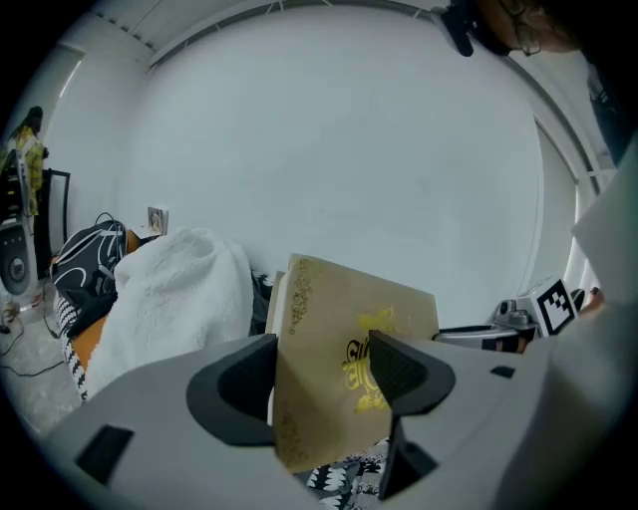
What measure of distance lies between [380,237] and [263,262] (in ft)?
1.47

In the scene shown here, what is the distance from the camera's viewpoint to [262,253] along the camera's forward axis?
56.7 centimetres

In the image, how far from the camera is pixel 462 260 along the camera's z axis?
0.47 m

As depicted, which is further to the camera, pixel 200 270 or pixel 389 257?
pixel 389 257

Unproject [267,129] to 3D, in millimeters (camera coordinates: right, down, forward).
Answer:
(-219, -516, 481)

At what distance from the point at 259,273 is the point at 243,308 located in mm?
247

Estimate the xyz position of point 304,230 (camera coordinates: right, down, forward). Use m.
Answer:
(-0.062, -0.095, 0.531)

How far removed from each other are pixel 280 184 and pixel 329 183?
18.1 centimetres

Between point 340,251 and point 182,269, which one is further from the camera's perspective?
point 340,251

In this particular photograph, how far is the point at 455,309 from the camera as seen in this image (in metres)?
0.50

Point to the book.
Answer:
[343,369]

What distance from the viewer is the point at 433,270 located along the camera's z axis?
49.3 cm

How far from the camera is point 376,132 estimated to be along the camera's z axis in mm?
438

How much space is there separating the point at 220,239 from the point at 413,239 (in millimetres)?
641

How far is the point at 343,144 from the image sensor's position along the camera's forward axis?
463 mm

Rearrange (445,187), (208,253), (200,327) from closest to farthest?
1. (200,327)
2. (208,253)
3. (445,187)

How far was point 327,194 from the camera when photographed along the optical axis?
0.50 metres

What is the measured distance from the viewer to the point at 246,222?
1.823ft
